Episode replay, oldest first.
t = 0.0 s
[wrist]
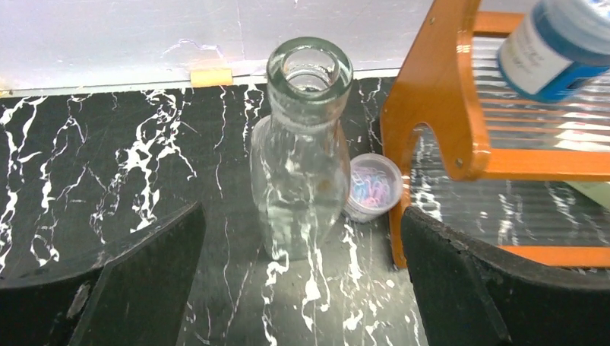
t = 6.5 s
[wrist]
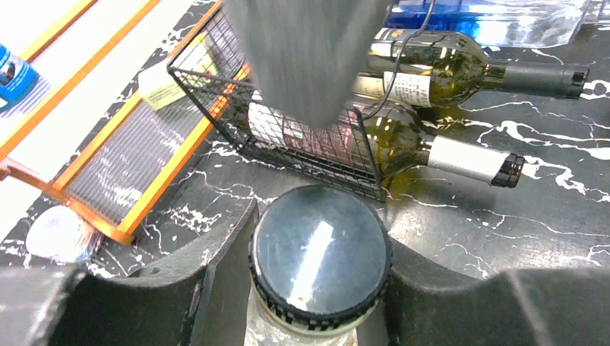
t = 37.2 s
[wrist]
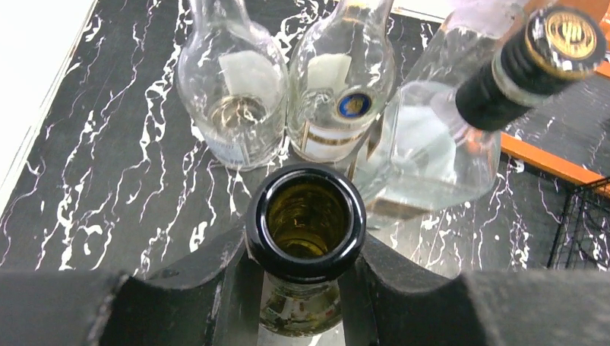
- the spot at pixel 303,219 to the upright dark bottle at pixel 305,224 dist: 0.4 cm
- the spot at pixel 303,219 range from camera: 12.7 cm
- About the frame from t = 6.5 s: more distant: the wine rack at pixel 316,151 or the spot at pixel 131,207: the spot at pixel 131,207
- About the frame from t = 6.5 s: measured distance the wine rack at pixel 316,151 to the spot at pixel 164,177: 20.5 cm
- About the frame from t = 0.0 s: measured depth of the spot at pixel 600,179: 21.6 cm
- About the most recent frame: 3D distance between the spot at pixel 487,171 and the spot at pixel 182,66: 21.0 cm
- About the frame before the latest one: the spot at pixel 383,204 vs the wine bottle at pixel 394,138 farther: the spot at pixel 383,204
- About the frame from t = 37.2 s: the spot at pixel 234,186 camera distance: 36.9 cm
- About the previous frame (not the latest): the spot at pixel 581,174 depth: 28.8 cm
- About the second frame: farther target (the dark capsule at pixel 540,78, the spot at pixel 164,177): the spot at pixel 164,177
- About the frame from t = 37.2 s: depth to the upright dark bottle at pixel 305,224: 13.0 cm
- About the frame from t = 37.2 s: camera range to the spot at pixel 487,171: 17.9 cm
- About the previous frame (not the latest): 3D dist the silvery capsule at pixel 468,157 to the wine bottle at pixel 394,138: 6.1 cm
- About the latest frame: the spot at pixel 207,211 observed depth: 35.9 cm
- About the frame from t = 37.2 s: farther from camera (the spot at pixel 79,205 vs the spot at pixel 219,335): the spot at pixel 79,205
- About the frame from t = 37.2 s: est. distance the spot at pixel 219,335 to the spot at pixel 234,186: 30.8 cm
